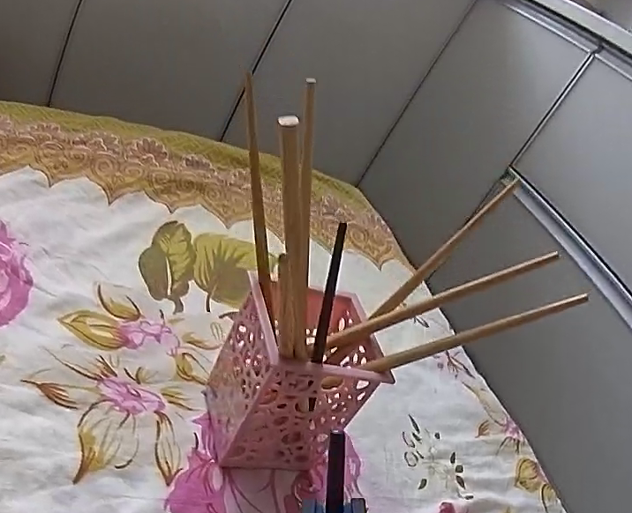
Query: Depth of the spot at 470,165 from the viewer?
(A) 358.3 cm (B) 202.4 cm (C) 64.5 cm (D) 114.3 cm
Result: (D) 114.3 cm
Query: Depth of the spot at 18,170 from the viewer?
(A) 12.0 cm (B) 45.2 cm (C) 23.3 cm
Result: (B) 45.2 cm
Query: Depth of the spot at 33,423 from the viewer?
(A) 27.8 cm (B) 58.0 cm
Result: (A) 27.8 cm
